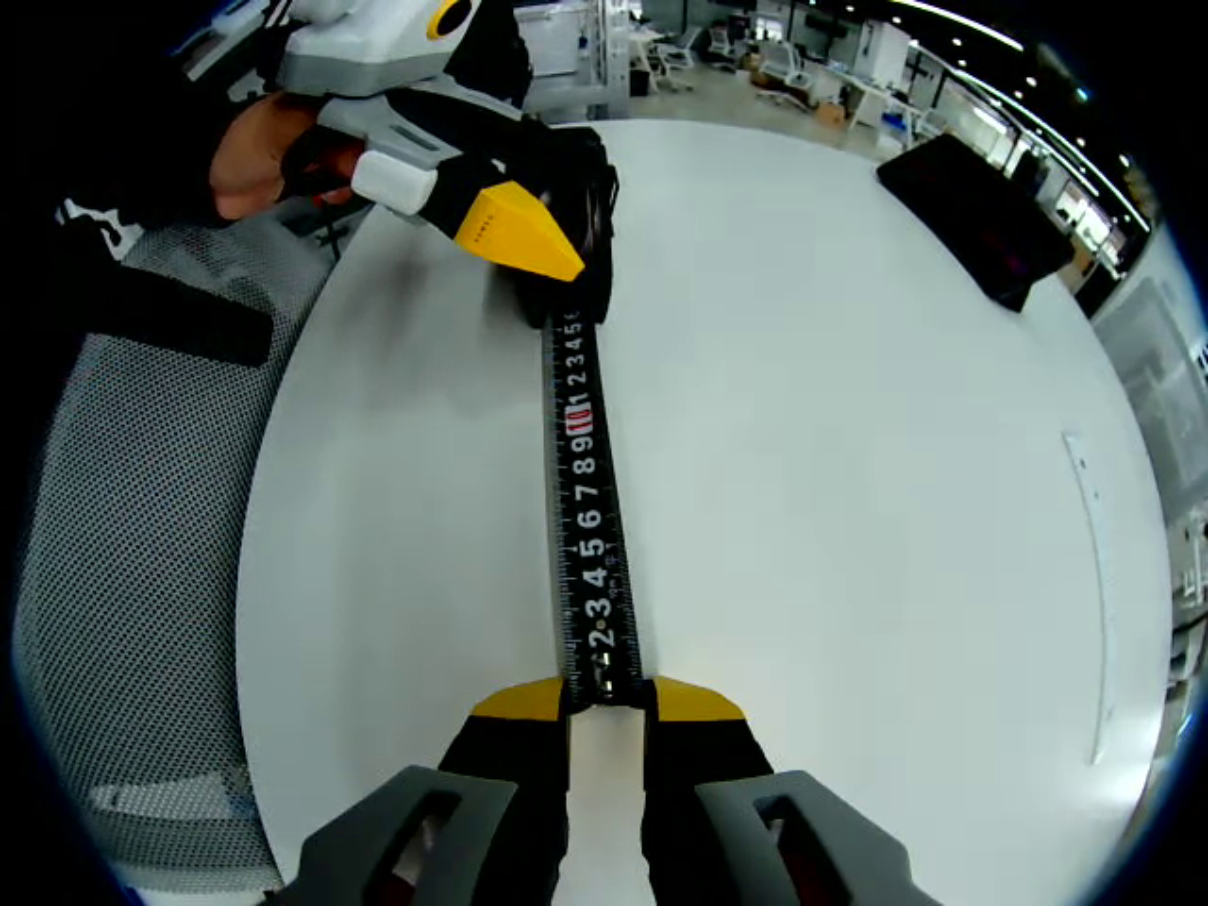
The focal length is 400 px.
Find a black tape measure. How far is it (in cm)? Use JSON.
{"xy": [601, 659], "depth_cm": 11.1}
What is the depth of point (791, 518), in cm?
14.8
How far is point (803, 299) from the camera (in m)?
0.195
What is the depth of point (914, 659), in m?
0.122
